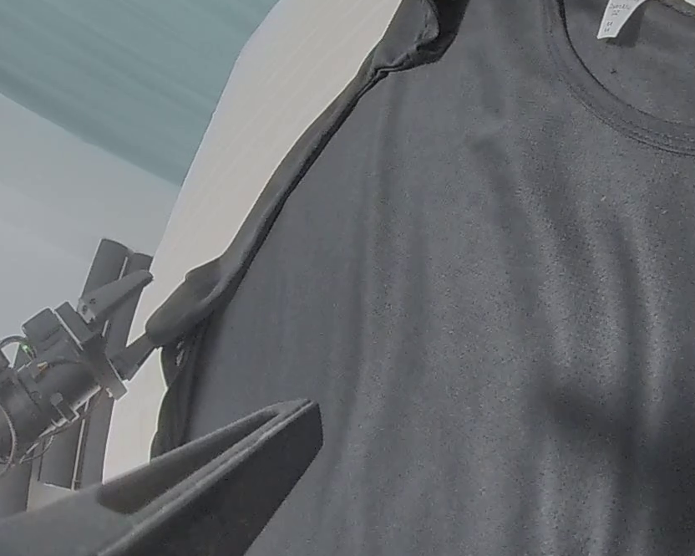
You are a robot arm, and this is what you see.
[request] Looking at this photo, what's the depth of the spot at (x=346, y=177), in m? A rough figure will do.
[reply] It's roughly 0.30 m from the lens.
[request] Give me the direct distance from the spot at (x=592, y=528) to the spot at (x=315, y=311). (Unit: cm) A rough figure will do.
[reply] Roughly 20 cm in a straight line.
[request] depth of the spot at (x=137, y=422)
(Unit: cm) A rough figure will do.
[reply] Estimated at 66 cm.
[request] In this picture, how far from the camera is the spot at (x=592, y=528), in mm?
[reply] Roughly 102 mm.
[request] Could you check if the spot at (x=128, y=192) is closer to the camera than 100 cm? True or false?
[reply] False
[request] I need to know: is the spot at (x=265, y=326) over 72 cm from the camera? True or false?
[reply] False
